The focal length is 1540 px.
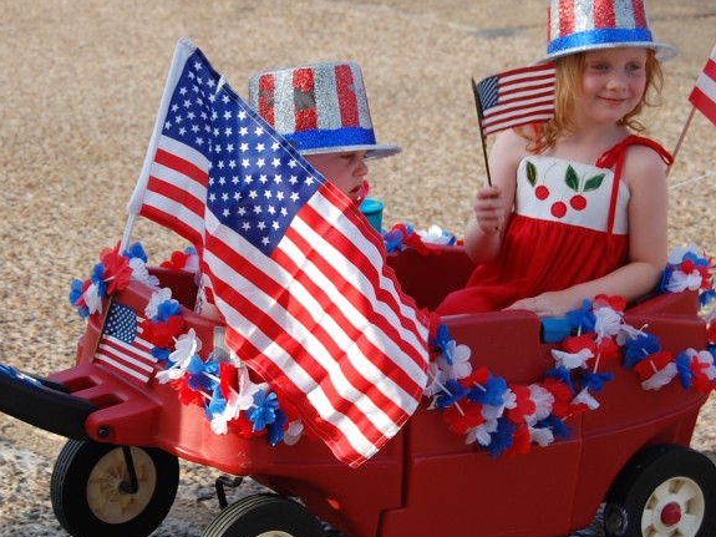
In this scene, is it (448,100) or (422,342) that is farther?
(448,100)

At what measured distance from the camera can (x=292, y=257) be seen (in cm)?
273

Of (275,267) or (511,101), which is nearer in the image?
(275,267)

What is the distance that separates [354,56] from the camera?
25.9ft

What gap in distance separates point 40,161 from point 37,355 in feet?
6.57

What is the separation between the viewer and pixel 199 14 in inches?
342

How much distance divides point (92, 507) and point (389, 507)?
0.65 metres

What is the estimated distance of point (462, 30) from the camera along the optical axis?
8528 mm

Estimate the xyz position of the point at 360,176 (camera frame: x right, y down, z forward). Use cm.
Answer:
(0, -19, 313)

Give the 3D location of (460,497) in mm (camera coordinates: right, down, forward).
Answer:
(201, 452, 3056)

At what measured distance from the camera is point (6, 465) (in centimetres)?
359

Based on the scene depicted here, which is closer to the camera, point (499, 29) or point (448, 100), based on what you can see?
point (448, 100)

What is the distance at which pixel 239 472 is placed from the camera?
2.87 metres

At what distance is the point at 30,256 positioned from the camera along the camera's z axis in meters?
5.03

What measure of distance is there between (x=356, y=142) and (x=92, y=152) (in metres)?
3.38

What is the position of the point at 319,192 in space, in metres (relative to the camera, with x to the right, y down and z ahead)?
(-0.07, -0.13, 2.70)

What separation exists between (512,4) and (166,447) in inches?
266

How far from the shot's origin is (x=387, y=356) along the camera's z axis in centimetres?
271

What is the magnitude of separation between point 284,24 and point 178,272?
535 centimetres

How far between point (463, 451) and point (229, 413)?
0.52 meters

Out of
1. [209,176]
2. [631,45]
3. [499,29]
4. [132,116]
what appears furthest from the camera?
[499,29]

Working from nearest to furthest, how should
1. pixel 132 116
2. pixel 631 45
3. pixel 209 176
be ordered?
pixel 209 176 → pixel 631 45 → pixel 132 116

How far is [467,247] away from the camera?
11.8ft
